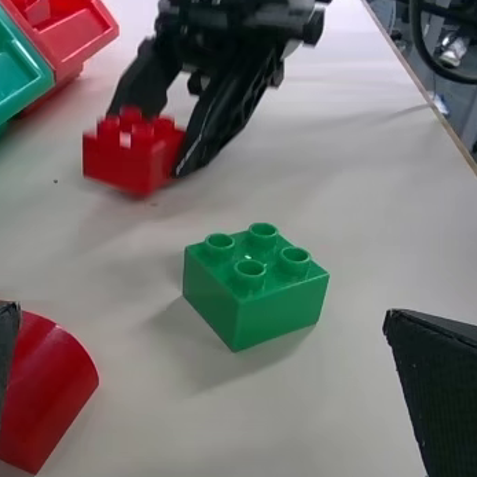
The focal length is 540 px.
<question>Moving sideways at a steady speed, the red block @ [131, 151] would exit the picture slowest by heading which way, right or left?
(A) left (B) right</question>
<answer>B</answer>
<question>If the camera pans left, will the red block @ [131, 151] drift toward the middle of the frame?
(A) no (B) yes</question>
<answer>B</answer>
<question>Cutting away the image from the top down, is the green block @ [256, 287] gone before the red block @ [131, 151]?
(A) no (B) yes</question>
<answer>A</answer>
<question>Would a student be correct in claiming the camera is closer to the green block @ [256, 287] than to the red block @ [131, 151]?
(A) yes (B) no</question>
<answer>A</answer>
